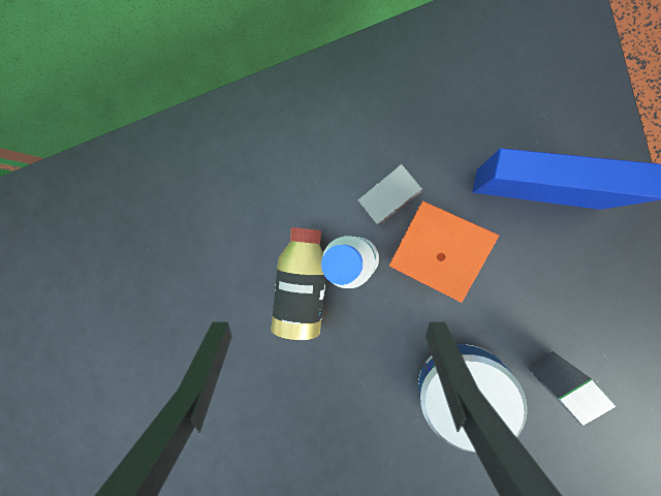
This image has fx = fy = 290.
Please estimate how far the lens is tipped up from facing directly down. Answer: 13°
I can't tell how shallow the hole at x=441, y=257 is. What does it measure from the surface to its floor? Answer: 0.004m
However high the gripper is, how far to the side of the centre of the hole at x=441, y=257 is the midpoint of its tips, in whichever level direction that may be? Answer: 0.065m
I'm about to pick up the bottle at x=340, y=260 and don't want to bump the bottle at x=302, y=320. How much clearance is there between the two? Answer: 0.005m
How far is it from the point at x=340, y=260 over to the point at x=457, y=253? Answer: 0.092m
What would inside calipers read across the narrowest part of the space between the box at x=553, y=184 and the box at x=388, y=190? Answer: 0.046m
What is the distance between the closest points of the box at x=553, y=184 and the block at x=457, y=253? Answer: 0.034m
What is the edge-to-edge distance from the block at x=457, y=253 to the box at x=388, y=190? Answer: 0.011m
